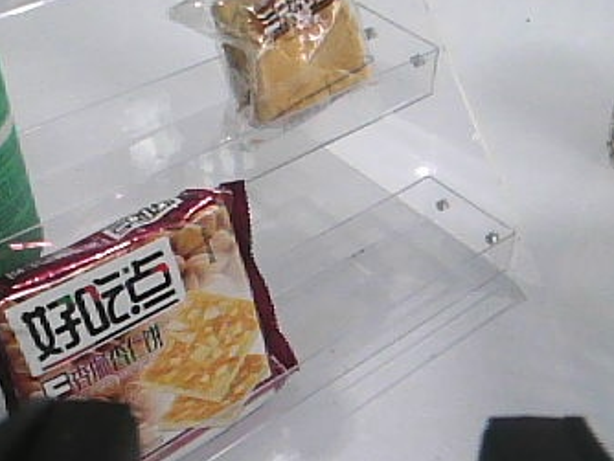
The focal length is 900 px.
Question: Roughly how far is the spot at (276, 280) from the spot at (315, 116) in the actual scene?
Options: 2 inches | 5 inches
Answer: 5 inches

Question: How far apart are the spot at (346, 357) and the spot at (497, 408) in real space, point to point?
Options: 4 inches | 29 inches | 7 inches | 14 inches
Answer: 4 inches

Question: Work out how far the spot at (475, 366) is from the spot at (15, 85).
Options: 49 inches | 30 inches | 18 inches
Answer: 18 inches

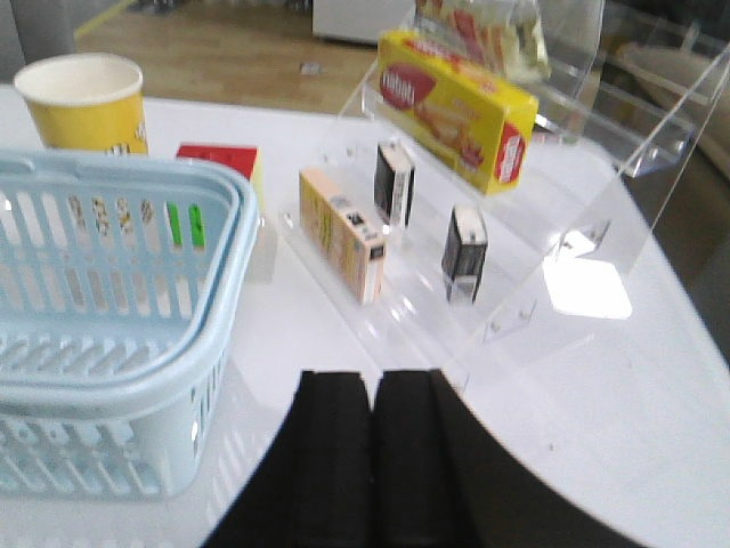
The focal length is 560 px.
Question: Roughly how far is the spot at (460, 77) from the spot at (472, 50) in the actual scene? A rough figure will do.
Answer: 2 inches

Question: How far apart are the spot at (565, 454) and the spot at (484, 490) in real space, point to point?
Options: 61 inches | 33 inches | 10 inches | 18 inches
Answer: 18 inches

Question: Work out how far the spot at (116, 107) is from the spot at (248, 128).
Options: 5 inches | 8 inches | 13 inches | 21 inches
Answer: 13 inches

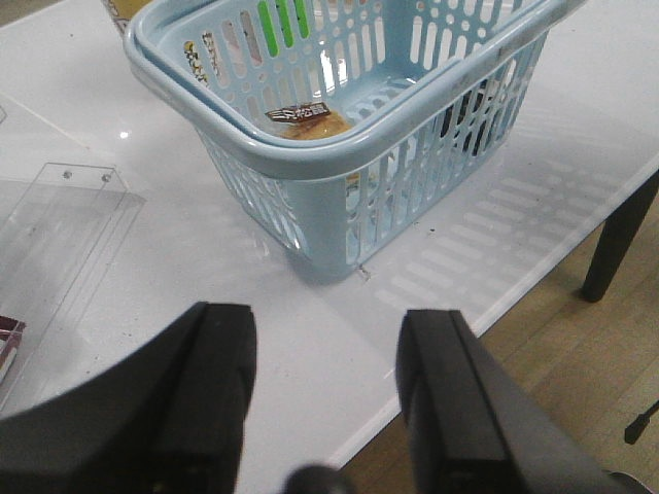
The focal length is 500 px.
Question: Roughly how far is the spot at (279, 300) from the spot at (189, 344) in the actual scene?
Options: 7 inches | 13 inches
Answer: 13 inches

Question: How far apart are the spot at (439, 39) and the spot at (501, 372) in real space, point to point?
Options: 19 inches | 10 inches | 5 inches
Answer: 19 inches

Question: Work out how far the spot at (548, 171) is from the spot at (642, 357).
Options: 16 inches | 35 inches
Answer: 35 inches

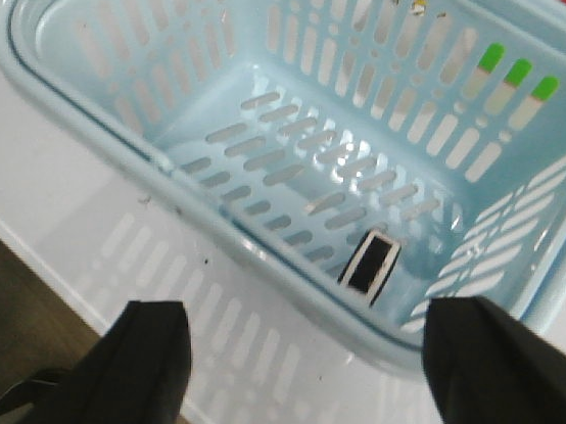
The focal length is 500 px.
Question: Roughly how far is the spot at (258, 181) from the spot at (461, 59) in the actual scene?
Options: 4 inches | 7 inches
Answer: 7 inches

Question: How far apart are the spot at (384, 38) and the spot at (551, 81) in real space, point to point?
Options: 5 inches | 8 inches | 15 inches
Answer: 5 inches

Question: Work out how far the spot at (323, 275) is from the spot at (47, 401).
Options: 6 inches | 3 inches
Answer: 6 inches

